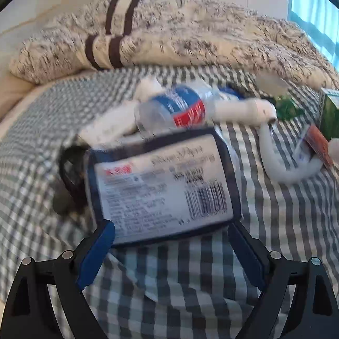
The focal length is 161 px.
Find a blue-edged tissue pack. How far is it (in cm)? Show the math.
Location: (162, 182)
Edge pixels: (154, 134), (172, 239)
Size in the image = √((172 - 154)² + (239 - 134)²) = 107 px
Actual size ≈ 8.1 cm
Distance = focal length × actual size / size in the image = 161 × 8.1 / 107 = 12.2 cm
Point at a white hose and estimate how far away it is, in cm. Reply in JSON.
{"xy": [278, 171], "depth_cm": 15.5}
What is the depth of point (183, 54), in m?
0.315
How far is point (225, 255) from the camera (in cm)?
11.4
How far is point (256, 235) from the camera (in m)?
0.123
